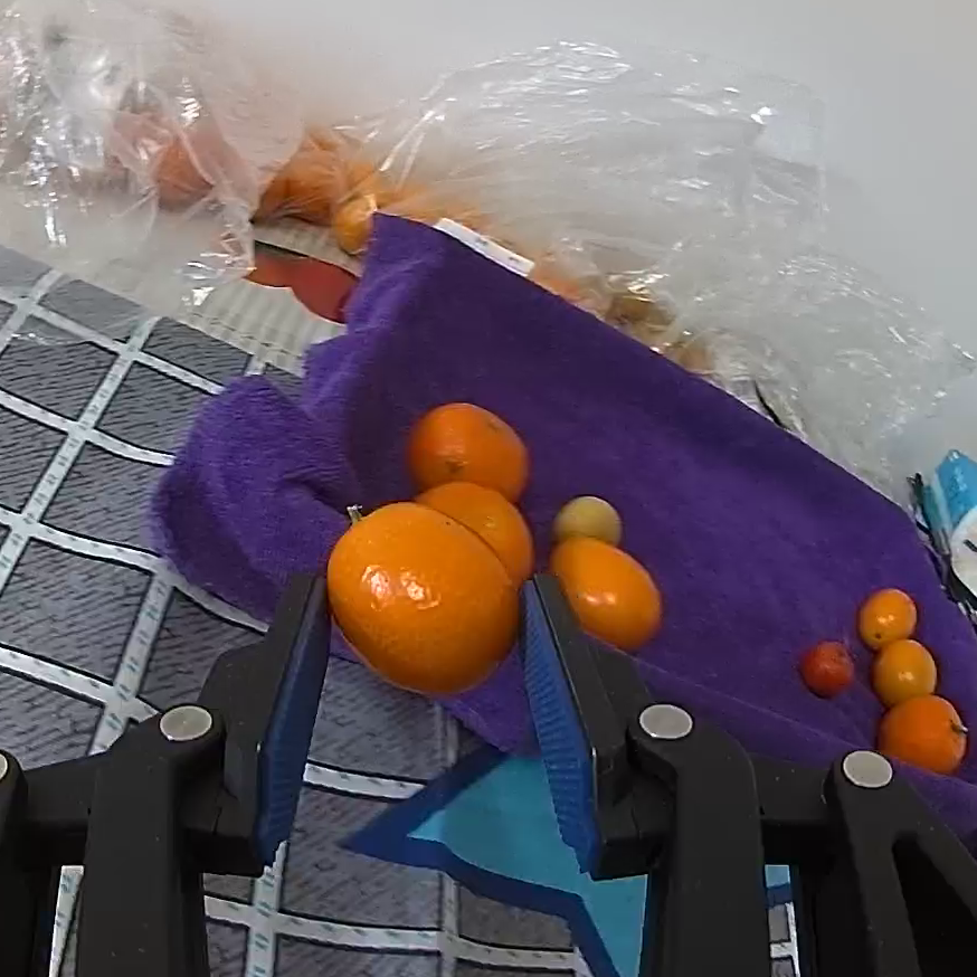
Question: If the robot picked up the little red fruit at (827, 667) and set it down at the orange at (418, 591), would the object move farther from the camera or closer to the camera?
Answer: closer

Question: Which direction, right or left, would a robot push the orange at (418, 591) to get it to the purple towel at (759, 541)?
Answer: right

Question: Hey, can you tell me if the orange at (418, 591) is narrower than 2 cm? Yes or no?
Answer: no

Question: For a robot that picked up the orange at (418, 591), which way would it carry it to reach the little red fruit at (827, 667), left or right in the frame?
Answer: right

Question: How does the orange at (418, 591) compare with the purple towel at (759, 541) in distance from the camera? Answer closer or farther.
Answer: closer

